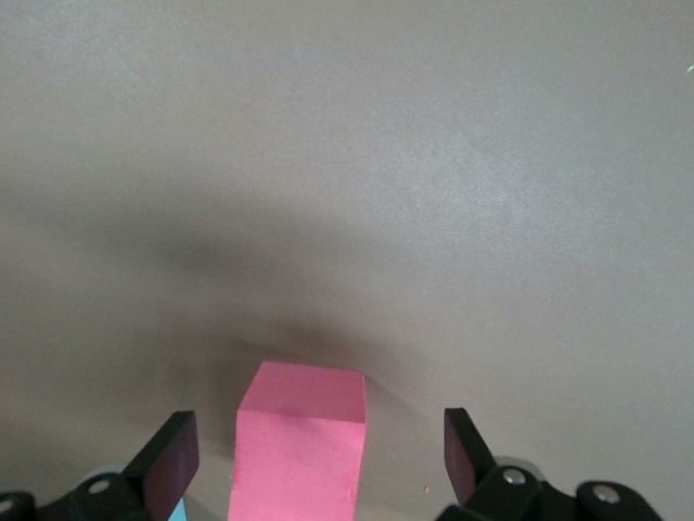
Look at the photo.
Is the pink-red cube seen at (298, 440) within 0.049 m of the gripper's line of approach?
Answer:
yes
Along the gripper's pointing direction, how far is the fingertip plane from the pink-red cube seen at (298, 440)? [metres]
Answer:
0.016 m from the fingertips.
